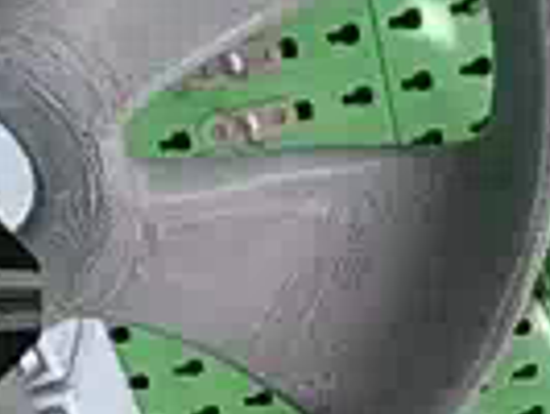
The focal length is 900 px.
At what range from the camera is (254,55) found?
0.711 meters

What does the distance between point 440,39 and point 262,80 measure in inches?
5.66

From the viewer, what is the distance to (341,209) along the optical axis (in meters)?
0.237

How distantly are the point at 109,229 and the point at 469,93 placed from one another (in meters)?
0.573

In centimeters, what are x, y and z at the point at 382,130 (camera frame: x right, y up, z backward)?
(9.0, 6.2, -73.5)

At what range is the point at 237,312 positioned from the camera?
0.235 metres

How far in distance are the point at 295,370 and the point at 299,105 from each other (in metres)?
0.502

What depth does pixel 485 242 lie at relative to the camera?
235 mm

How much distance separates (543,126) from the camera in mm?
210

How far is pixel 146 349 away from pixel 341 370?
1.825 feet

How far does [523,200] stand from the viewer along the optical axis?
0.730ft

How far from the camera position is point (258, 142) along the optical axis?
73.3cm

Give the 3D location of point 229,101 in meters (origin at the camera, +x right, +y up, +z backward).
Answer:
(-0.033, 0.081, -0.721)

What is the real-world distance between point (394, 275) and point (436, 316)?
1.6cm

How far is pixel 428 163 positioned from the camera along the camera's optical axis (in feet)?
0.789

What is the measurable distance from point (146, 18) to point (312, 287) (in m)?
0.086

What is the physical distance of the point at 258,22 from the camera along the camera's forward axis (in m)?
0.207

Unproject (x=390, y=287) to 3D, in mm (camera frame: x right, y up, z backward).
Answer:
(33, -23, -248)
